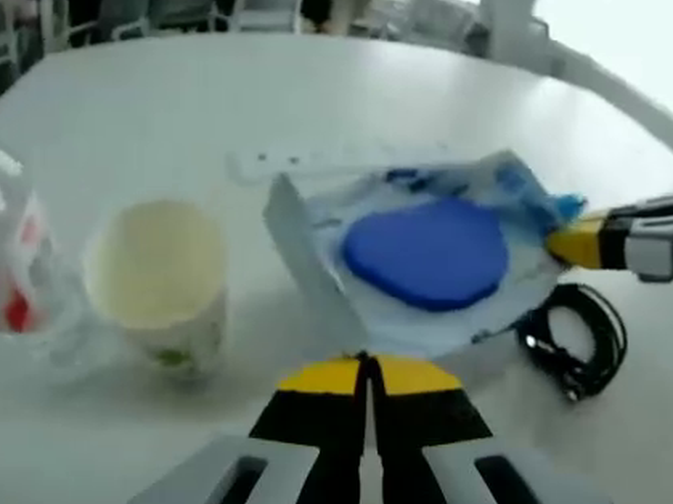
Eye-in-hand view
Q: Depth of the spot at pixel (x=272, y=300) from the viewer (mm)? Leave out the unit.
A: 217
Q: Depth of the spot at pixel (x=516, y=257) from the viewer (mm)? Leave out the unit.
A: 191
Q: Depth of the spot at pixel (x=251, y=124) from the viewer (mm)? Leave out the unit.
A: 366
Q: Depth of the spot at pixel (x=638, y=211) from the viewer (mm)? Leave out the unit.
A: 153
